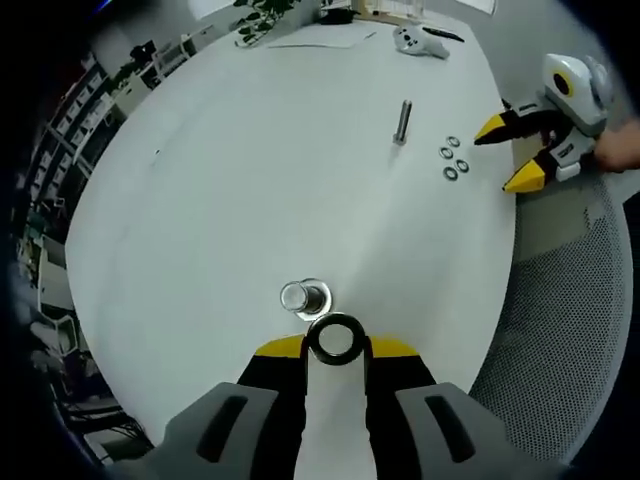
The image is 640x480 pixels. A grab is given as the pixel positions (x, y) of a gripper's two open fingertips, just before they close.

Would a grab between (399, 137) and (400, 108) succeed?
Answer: Yes

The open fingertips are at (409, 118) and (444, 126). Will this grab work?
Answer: No

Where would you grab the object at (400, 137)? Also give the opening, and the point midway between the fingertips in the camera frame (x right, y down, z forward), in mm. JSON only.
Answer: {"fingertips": [[383, 120], [422, 126]], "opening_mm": 45, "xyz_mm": [79, -135, 201]}

